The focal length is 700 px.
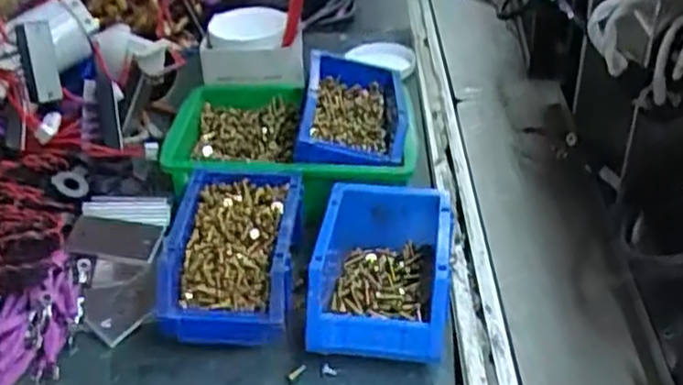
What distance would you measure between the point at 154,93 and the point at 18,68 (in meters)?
0.211

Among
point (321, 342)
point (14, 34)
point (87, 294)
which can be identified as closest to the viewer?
point (321, 342)

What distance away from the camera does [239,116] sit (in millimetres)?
799

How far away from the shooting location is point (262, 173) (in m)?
0.653

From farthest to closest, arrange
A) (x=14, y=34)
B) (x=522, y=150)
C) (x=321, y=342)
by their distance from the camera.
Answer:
(x=522, y=150), (x=14, y=34), (x=321, y=342)

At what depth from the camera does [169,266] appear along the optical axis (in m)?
0.568

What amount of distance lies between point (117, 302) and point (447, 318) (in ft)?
0.917

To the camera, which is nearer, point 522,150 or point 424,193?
point 424,193

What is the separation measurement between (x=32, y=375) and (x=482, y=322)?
1.246ft

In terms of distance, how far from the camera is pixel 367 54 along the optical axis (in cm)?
107.6

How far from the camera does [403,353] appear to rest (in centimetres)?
54.2

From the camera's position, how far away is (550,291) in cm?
67.7

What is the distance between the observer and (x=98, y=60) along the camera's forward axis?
0.818 metres

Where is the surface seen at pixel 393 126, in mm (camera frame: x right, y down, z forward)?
(53, -68, 718)

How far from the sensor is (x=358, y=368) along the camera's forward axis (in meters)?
0.547

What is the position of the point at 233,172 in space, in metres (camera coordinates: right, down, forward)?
(-0.102, -0.019, 0.662)

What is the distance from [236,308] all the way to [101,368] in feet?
0.377

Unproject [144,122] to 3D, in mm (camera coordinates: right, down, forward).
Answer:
(-230, -82, 817)

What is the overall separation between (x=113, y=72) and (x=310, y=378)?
0.460 meters

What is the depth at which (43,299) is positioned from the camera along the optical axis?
0.594 metres

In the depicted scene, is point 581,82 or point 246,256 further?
point 581,82

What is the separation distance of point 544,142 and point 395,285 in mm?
340
